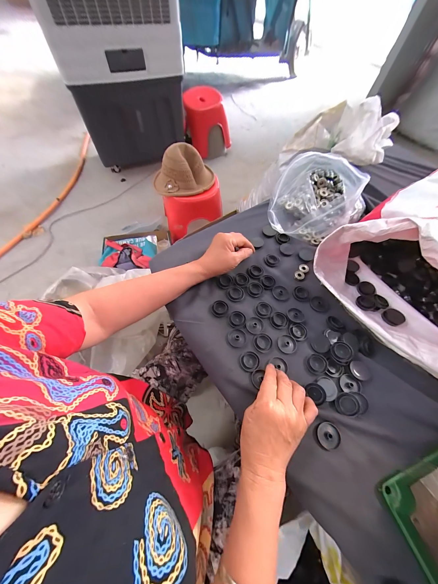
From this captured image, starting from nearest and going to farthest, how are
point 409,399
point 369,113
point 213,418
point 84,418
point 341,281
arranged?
point 84,418
point 409,399
point 341,281
point 369,113
point 213,418

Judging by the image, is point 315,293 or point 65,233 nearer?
point 315,293

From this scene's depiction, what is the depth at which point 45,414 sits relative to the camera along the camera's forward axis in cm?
18.5

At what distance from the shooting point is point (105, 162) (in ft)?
4.096

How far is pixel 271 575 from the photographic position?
0.211 meters

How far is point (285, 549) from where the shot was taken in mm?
297

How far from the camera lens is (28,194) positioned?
128.9 cm

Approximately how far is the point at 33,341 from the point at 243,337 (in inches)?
11.66

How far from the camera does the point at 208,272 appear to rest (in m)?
0.396

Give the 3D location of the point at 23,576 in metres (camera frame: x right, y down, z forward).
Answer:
(-0.106, 0.155, 0.113)

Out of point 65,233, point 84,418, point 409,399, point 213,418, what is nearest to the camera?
point 84,418

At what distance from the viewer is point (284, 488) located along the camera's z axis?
24.7 cm

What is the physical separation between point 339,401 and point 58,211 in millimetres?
1525

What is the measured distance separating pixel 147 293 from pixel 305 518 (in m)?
0.426

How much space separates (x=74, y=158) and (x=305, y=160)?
64.20 inches

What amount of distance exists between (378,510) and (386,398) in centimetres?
14.5

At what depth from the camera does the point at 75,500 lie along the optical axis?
15.5cm

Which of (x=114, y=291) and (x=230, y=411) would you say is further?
(x=230, y=411)

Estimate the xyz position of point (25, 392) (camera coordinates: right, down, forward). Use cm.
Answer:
(-17.8, 9.3, 19.1)

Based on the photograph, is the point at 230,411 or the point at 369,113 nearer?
the point at 369,113

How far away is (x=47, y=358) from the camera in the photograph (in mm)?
243

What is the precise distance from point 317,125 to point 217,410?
38.24 inches

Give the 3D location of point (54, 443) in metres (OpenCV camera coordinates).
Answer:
(-0.133, 0.123, 0.168)
